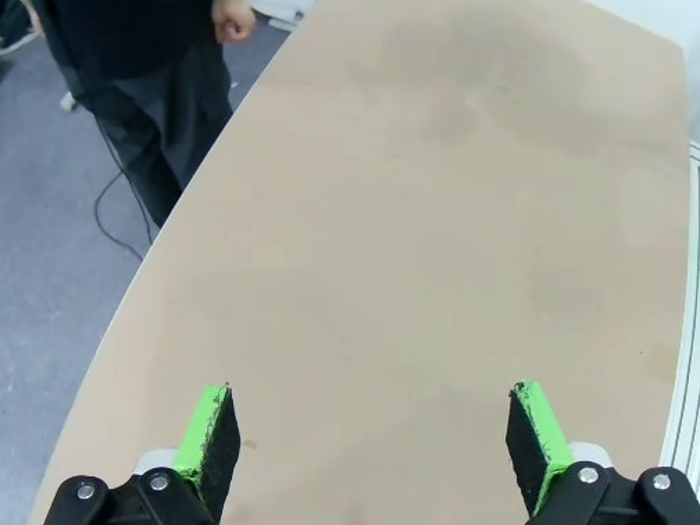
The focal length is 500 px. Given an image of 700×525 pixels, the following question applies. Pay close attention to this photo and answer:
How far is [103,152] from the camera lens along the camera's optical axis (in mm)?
1459

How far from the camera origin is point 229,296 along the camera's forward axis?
503 millimetres

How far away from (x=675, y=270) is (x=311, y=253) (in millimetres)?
430

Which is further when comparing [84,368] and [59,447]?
[84,368]

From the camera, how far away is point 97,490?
88mm

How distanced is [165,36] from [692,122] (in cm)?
136.9

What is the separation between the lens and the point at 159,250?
0.525 metres

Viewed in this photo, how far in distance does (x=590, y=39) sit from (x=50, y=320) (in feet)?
4.737

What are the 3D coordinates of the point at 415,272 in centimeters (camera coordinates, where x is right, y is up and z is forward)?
(6.7, -1.1, 51.2)

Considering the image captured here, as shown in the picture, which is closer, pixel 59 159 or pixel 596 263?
pixel 596 263

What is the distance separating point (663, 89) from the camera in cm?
63.4

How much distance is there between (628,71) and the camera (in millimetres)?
644

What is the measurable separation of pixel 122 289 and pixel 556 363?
1166mm

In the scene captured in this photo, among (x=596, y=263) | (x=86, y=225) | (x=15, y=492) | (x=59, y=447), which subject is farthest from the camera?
(x=86, y=225)

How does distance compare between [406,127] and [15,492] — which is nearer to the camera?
[406,127]

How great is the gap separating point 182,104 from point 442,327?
632mm

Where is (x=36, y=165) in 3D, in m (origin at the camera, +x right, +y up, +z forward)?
(-1.052, 0.325, 1.443)

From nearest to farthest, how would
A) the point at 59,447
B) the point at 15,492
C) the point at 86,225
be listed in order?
the point at 59,447 → the point at 15,492 → the point at 86,225

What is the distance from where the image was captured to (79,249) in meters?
1.330

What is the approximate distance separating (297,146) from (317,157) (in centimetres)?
2.9

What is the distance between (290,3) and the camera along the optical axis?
1602 mm

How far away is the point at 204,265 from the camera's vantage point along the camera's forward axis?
0.517 meters

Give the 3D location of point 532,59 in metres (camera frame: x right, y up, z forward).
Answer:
(0.255, 0.291, 0.643)
